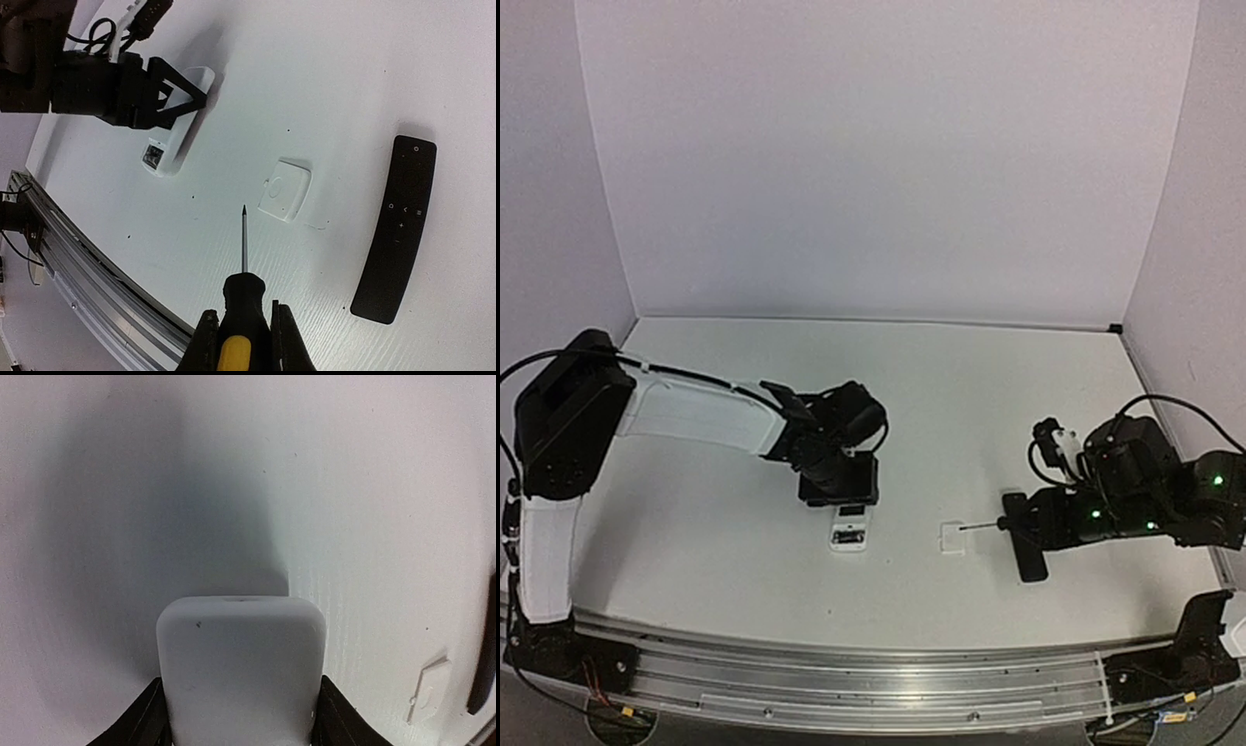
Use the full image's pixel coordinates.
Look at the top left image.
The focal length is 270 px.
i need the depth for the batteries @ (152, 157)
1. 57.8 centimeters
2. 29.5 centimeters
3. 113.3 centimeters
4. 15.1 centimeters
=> 2
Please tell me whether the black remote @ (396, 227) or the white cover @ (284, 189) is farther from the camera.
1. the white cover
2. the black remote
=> 1
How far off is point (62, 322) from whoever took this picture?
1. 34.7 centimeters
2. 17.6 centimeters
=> 1
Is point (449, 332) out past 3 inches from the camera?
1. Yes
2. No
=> 1
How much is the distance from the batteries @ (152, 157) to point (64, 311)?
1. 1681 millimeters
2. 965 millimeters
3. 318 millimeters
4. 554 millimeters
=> 3
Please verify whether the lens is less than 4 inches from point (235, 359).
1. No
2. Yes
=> 2
